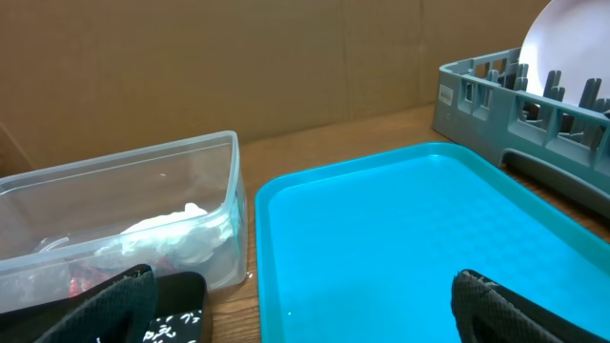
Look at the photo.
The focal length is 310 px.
Q1. Estimate the camera's range to the spot at pixel (410, 28).
(A) 1182 millimeters
(B) 552 millimeters
A1. B

Q2. Quick check: how far is the spot at pixel (410, 28) from the spot at pixel (334, 320)?
(A) 509 millimeters
(B) 991 millimeters
A2. A

Q3. If you measured from the camera, how much farther would the spot at pixel (206, 65) be than the spot at pixel (569, 296)?
(A) 128 millimeters
(B) 195 millimeters
(C) 297 millimeters
A3. C

Q4. dist the spot at pixel (43, 42) to the spot at pixel (569, 296)?
(A) 395 millimeters
(B) 754 millimeters
(C) 207 millimeters
A4. B

Q5. please estimate depth for the spot at pixel (334, 320)
(A) 160 millimeters
(B) 260 millimeters
(C) 60 millimeters
(D) 98 millimeters
A5. B

